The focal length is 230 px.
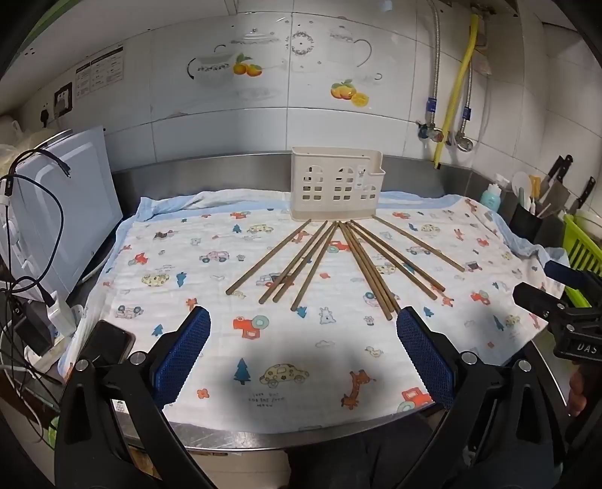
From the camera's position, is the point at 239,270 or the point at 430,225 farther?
the point at 430,225

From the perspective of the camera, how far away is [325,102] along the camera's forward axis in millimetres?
474

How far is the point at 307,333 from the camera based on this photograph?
0.27 m

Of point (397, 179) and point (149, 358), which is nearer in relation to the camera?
point (149, 358)

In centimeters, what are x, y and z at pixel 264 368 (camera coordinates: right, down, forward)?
(-4.3, 13.6, 22.5)

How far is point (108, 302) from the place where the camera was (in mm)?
257

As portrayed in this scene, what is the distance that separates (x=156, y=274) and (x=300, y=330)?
25.0 centimetres

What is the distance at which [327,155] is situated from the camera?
1.304 feet

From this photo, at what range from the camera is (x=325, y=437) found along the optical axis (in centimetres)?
16.3

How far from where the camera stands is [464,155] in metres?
0.61

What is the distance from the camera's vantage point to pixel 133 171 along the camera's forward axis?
0.44 m

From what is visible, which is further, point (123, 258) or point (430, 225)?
point (430, 225)

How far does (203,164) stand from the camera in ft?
1.58

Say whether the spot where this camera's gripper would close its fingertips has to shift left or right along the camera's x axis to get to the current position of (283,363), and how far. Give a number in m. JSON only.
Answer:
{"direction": "left", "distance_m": 0.022}

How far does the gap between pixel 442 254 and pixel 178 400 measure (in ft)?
1.62

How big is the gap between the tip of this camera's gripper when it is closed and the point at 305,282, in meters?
0.21

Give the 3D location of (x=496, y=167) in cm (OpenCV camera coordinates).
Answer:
(63.3, -24.8, 53.4)

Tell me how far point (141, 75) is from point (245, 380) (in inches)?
24.93

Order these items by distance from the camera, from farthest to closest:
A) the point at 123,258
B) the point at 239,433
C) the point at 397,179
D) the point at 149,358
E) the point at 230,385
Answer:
the point at 397,179 → the point at 123,258 → the point at 230,385 → the point at 239,433 → the point at 149,358

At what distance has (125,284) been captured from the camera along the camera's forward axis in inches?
11.58

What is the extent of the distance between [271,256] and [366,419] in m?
0.28

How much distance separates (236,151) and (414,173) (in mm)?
489

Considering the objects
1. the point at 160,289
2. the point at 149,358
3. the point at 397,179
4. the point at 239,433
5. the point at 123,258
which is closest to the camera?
the point at 149,358

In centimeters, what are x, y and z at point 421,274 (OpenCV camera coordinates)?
(19.9, 5.3, 35.5)

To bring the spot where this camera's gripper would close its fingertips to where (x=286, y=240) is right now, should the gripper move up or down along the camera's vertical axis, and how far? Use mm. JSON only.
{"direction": "up", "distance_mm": 40}

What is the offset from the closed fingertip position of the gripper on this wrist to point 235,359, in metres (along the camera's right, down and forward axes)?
(-0.076, 0.095, 0.099)

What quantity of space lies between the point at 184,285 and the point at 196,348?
259 millimetres
